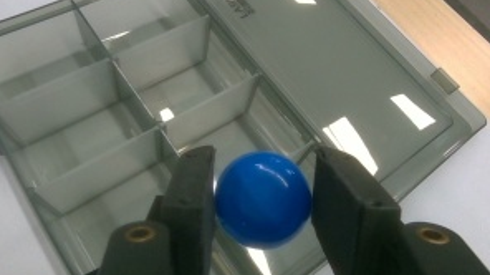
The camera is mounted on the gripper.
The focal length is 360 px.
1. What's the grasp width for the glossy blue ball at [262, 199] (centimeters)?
2.5
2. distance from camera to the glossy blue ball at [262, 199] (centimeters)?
9.2
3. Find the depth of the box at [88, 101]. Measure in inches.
8.1
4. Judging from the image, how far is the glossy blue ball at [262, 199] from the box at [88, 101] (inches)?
6.0
